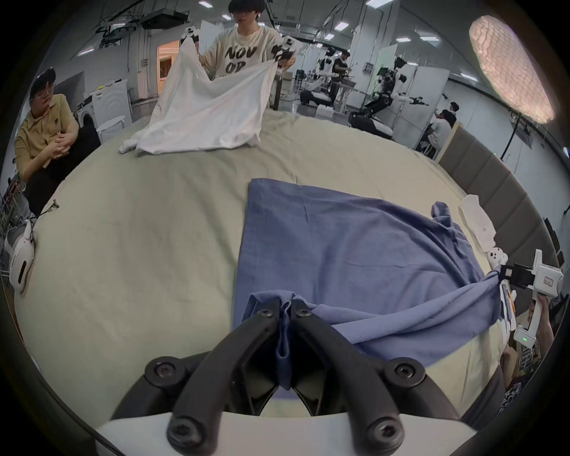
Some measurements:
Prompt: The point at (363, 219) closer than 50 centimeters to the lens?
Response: yes

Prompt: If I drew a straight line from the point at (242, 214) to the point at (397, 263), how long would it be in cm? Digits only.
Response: 26

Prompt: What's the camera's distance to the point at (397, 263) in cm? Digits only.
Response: 23

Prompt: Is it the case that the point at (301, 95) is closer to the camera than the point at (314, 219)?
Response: no

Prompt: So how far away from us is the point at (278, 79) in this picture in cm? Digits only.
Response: 89

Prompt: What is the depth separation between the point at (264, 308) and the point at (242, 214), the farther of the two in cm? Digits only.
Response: 15

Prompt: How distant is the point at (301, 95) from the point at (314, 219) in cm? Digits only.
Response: 400

